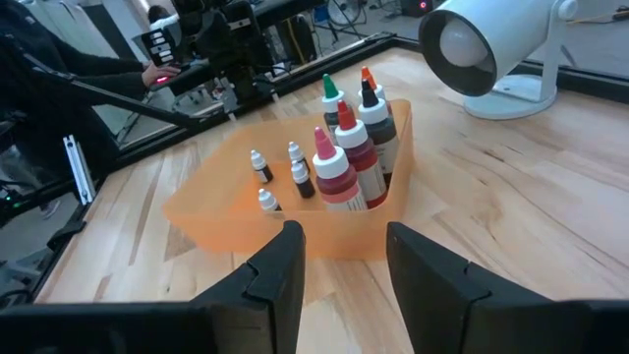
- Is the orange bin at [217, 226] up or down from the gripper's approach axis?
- Down
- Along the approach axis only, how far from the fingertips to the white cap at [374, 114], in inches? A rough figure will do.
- 8 in
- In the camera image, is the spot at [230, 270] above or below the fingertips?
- Below
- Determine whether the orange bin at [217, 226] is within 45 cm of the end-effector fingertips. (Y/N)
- Y
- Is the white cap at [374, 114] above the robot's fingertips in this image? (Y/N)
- Y
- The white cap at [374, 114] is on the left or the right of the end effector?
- Right
